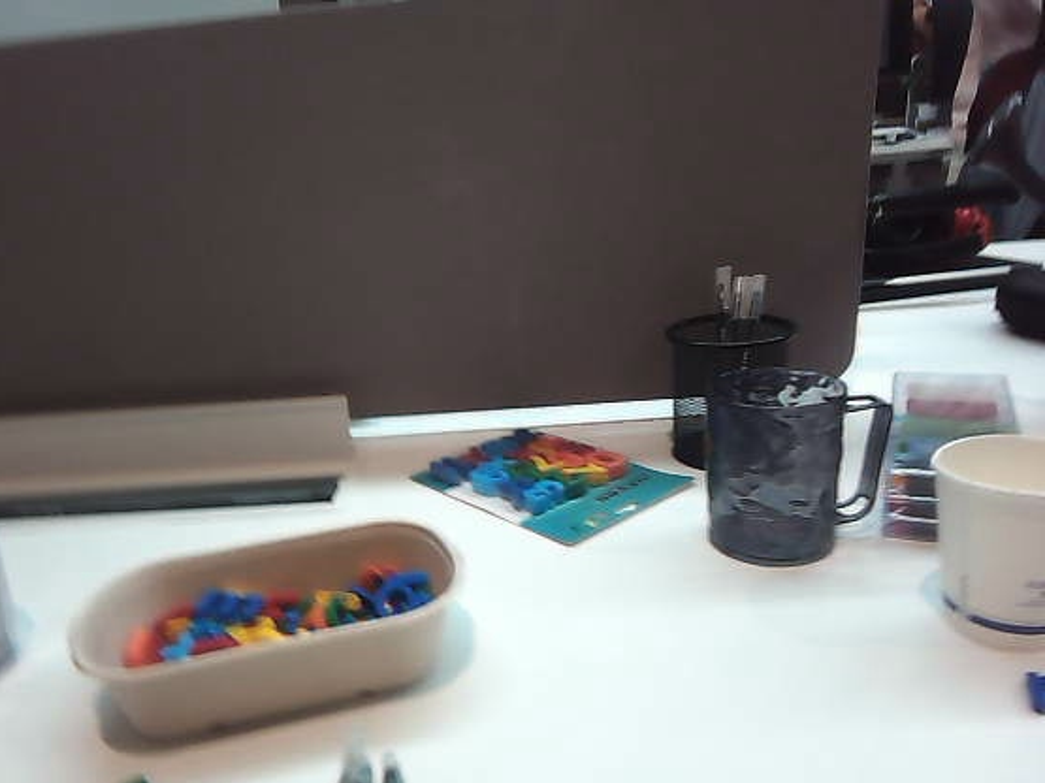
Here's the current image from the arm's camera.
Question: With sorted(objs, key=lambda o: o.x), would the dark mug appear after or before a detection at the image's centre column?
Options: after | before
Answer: after

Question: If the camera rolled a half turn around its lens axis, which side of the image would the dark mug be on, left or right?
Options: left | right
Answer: left

